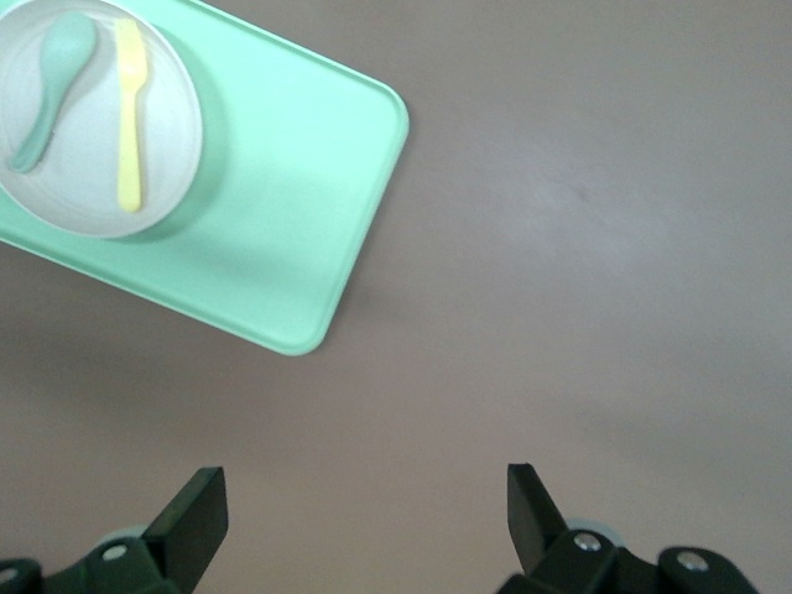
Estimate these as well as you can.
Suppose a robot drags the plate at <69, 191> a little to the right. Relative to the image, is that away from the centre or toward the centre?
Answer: toward the centre
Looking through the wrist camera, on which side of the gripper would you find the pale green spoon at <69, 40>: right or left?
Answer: left
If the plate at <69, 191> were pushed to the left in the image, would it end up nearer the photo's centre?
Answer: no
